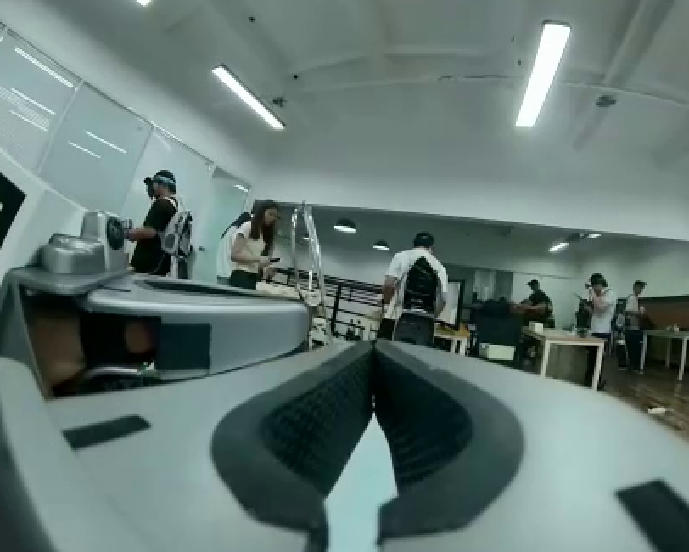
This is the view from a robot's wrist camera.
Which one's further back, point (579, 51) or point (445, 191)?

Point (445, 191) is farther.

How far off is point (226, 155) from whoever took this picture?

I'd say 4.27 m.

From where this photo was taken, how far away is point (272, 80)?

3.25 m.

